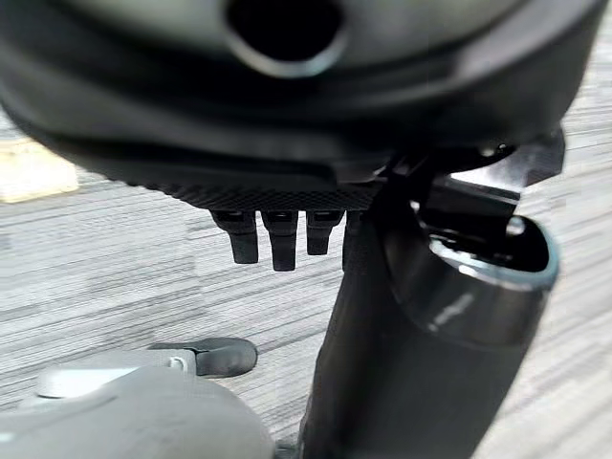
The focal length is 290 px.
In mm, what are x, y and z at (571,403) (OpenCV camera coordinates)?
(660, 427, 754)

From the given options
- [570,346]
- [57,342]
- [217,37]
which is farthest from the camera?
[570,346]

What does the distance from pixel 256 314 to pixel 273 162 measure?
1.756 feet

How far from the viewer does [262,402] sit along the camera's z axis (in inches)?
21.95

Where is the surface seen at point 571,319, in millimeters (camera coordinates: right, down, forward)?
(665, 210, 766)

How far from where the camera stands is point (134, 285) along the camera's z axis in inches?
20.46

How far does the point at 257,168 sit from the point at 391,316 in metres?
0.046

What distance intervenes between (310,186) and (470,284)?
42 millimetres

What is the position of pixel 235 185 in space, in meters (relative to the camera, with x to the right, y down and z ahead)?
(-0.021, -0.014, 0.072)

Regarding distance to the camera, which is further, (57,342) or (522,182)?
(57,342)

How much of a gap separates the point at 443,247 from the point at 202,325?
1.828 ft

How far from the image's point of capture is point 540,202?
0.754 metres

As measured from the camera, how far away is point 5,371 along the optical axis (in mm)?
482

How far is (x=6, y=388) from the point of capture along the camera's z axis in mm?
478

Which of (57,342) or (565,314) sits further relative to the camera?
(565,314)

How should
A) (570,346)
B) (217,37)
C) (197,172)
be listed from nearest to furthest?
(217,37) → (197,172) → (570,346)

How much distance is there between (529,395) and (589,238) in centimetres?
45.1

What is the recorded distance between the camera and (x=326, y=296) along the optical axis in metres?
0.591

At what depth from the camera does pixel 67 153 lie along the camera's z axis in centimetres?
6.0

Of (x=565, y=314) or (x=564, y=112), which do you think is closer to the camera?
(x=564, y=112)

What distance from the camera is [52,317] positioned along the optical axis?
0.493 m

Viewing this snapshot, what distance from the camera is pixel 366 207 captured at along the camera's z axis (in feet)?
0.269

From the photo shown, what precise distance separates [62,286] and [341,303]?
2.016 ft
